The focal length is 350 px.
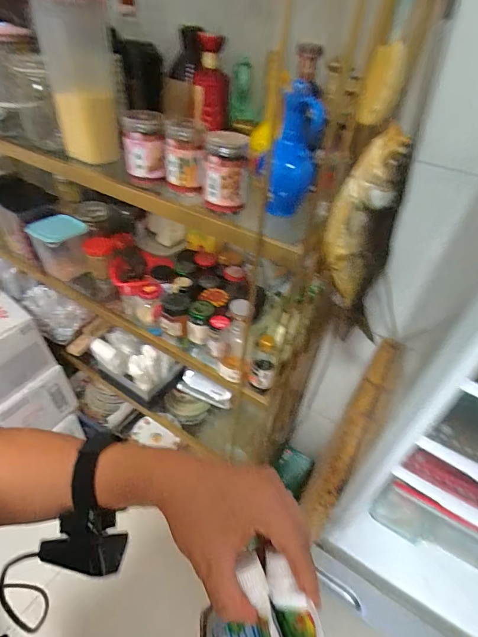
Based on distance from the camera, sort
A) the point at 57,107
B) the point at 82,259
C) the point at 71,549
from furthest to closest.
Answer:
the point at 82,259, the point at 57,107, the point at 71,549

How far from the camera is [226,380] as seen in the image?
2.562 feet

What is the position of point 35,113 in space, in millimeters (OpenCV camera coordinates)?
(-436, -438, 738)

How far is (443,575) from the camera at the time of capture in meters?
0.64

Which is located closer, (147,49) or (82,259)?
(147,49)

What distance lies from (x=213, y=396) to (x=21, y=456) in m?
0.86

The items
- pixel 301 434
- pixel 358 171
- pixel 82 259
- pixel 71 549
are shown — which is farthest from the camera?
pixel 301 434

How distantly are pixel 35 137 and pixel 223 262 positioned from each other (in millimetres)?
515

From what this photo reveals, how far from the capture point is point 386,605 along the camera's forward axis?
2.094ft

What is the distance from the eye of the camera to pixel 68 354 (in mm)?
1247

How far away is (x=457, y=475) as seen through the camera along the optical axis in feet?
2.06

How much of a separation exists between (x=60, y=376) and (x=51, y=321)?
0.20 meters

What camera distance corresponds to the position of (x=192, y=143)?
574 mm

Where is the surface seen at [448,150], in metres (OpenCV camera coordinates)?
(0.455, -0.365, 0.749)

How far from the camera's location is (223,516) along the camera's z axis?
0.27 meters

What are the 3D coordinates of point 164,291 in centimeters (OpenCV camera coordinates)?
(-18.8, -7.0, 87.4)

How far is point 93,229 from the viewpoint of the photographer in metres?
1.01

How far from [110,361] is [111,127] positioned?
0.67m

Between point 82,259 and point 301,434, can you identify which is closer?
point 82,259

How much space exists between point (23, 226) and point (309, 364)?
0.94 meters

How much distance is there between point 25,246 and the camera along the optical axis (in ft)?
3.41

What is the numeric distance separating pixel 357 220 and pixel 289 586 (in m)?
0.47
